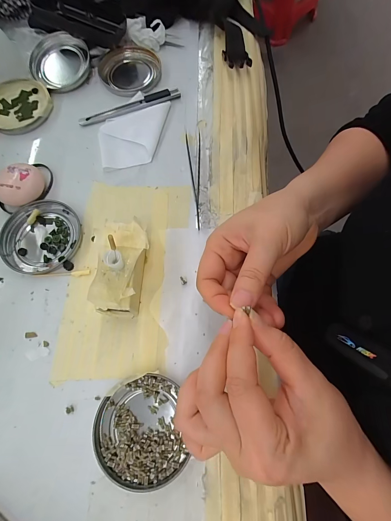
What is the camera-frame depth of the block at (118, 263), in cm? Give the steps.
Opposite edges: (133, 220), (118, 314)
Physical size across the view ≈ 8.6 cm
Size in pixels = √((133 - 118)² + (314 - 220)²) = 95 px
Focal length ≈ 260 px
Depth = focal length × physical size / size in pixels = 260 × 8.6 / 95 = 23.5 cm
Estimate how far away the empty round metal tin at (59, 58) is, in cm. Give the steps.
Opposite edges: (29, 62), (90, 62)
Physical size across the view ≈ 7.8 cm
Size in pixels = 90 - 29 = 61 px
Depth = focal length × physical size / size in pixels = 260 × 7.8 / 61 = 33.2 cm
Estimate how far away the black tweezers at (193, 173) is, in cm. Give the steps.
Opposite edges: (198, 132), (198, 230)
Physical size across the view ≈ 10.9 cm
Size in pixels = 230 - 132 = 98 px
Depth = focal length × physical size / size in pixels = 260 × 10.9 / 98 = 28.9 cm
